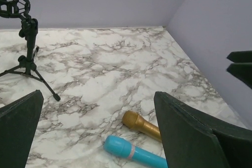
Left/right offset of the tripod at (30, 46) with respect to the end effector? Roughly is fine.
Just about 17 cm left.
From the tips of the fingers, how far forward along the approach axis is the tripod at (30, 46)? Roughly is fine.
About 25 cm, forward only.
